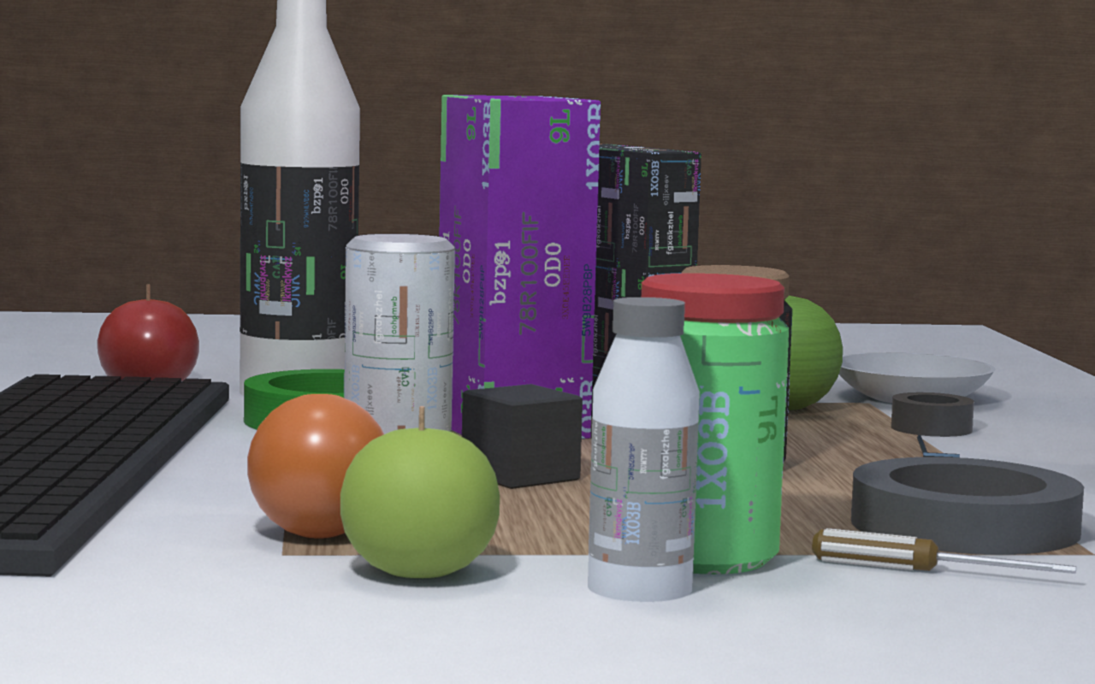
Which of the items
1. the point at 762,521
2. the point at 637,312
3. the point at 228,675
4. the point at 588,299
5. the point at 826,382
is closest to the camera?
the point at 228,675

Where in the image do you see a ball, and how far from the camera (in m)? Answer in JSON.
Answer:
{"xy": [307, 461], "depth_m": 0.921}

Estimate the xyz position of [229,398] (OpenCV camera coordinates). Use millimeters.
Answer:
(-204, 36, 1319)

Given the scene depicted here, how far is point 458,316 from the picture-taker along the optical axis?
1.209m

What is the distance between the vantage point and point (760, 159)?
3.859 meters

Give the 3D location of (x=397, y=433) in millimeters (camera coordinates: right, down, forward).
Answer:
(-64, 40, 883)

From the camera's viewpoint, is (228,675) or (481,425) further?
(481,425)

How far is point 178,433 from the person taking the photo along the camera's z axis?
1.138m

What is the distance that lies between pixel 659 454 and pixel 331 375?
0.468 metres

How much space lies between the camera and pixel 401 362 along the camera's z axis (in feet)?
3.240

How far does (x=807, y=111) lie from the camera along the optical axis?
382.9 cm

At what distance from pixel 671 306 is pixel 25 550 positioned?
0.292 meters

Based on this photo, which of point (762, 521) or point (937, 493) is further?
point (937, 493)

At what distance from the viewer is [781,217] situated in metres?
3.865

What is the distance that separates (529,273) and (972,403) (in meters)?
0.293

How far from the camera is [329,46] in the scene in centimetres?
130.8

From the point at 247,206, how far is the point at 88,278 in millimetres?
2969

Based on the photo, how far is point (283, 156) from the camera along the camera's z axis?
50.77 inches
